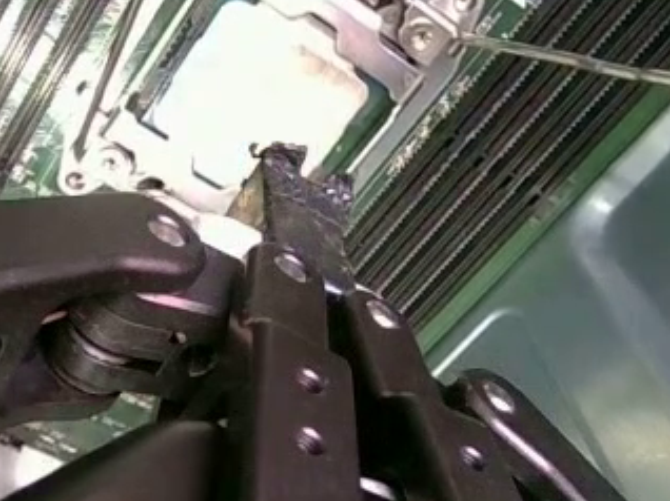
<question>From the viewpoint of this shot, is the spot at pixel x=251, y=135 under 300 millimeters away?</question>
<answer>Yes.</answer>
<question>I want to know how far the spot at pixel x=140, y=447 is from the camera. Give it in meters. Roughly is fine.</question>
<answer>0.08 meters.</answer>
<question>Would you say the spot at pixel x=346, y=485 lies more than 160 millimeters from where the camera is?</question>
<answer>No.</answer>
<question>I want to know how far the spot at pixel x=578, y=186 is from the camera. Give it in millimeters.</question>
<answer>239 millimeters.</answer>
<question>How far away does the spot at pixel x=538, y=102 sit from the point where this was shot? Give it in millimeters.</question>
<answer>222 millimeters.</answer>
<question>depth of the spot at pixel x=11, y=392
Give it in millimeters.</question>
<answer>98 millimeters.</answer>
